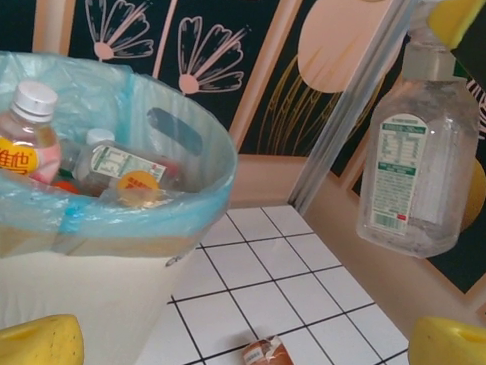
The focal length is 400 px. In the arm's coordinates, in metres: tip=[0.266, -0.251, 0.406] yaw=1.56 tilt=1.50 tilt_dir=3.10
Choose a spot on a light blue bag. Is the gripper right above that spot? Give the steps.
Light blue bag: at (3, 216)
Where the gripper would land: below the picture
Error right in the picture ≈ -0.114 m
Error up in the picture ≈ 0.133 m
Picture right, in the arm's axes = (cos(yaw), sin(yaw)) = (cos(1.56), sin(1.56)) = (0.011, 1.000)
Picture up, in the arm's axes = (-sin(yaw), cos(yaw)) = (-1.000, 0.011)
Move = error right × picture right + error up × picture up = -0.114 × (0.011, 1.000) + 0.133 × (-1.000, 0.011) = (-0.134, -0.113) m
Goal = tip + move = (0.266, -0.251) + (-0.134, -0.113) = (0.132, -0.364) m
Distance to move = √((-0.134)² + (-0.113)²) = 0.175 m
Lined up (within 0.02 m)? 0.175 ≥ 0.02, so no
